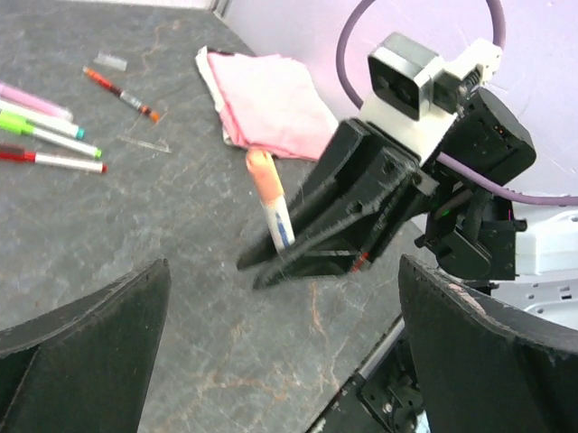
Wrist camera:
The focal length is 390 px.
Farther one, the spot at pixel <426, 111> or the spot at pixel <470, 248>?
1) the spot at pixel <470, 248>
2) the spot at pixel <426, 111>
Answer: 1) the spot at pixel <470, 248>
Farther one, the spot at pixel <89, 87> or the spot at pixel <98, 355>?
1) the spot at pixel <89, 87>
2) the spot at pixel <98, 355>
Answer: 1) the spot at pixel <89, 87>
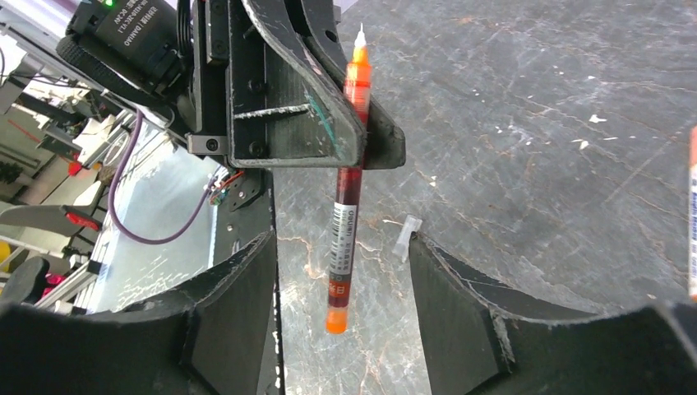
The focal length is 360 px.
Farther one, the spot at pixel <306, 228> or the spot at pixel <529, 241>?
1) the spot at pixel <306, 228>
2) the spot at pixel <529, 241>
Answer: 1) the spot at pixel <306, 228>
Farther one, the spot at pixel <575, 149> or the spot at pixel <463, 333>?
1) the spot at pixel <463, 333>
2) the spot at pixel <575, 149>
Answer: 2) the spot at pixel <575, 149>
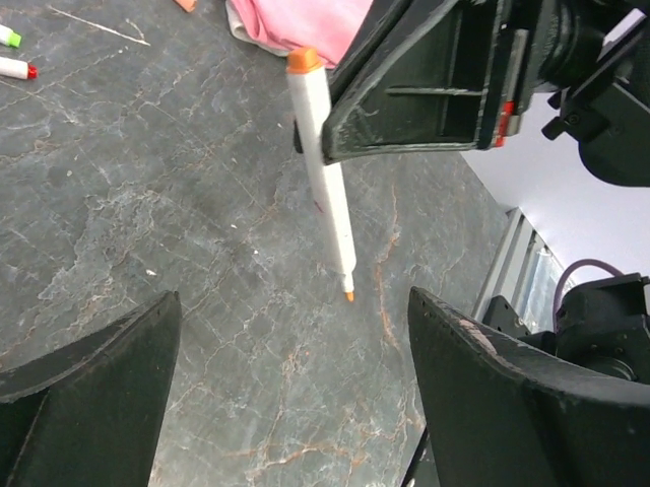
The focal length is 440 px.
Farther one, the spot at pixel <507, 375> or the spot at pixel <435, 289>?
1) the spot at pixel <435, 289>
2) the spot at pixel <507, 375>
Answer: 1) the spot at pixel <435, 289>
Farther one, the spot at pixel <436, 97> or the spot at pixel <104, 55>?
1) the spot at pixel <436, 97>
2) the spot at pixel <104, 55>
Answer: 2) the spot at pixel <104, 55>
